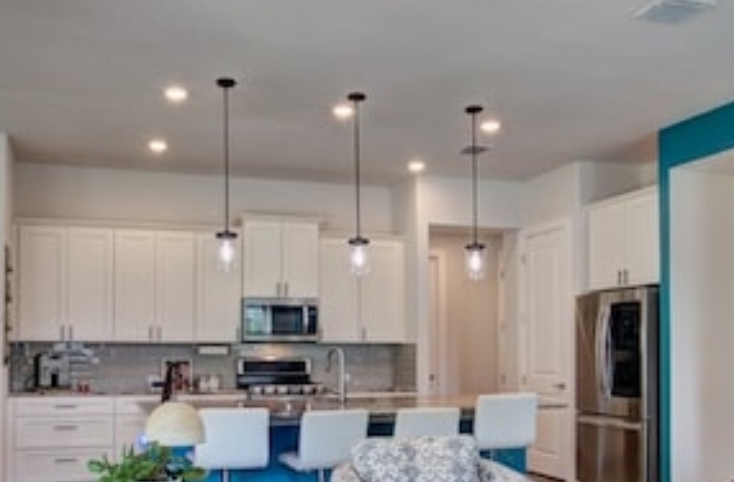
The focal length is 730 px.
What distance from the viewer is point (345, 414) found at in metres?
3.74

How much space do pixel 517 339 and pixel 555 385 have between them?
2.62ft

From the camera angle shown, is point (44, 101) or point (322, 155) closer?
point (44, 101)

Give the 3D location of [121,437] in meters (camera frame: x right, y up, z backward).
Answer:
(-2.09, -1.68, -5.93)

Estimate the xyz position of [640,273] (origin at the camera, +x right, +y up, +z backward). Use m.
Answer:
(2.13, -0.29, -5.94)

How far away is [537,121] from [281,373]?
3.22 meters

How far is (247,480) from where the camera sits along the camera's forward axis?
13.3ft

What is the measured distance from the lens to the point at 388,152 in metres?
6.35

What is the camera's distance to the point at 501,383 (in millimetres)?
8162

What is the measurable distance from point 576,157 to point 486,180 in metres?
0.92

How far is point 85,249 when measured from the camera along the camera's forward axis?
20.5 feet

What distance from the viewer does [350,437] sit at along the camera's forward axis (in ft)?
12.4

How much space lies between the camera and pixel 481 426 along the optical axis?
13.5ft

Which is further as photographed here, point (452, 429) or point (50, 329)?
point (50, 329)

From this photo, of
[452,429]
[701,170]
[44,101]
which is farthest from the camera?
[701,170]

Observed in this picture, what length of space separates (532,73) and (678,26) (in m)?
0.84

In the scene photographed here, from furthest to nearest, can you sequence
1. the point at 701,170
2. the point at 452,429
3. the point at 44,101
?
1. the point at 701,170
2. the point at 44,101
3. the point at 452,429

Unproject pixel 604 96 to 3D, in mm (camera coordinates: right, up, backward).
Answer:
(1546, 917, -5128)

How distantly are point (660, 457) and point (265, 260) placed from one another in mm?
3666

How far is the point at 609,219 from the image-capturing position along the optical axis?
6.36 metres

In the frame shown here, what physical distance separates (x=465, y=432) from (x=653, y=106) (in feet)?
8.78

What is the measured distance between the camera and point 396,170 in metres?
6.97

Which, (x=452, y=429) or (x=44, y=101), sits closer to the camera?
(x=452, y=429)
